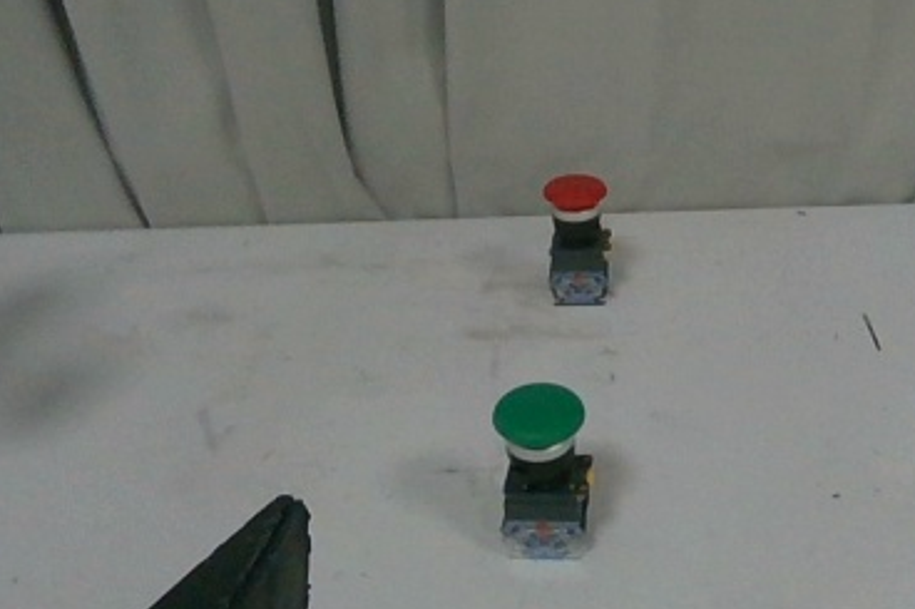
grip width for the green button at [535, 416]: 36 mm
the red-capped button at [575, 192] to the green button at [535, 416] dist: 207 mm
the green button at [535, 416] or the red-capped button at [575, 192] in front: the green button
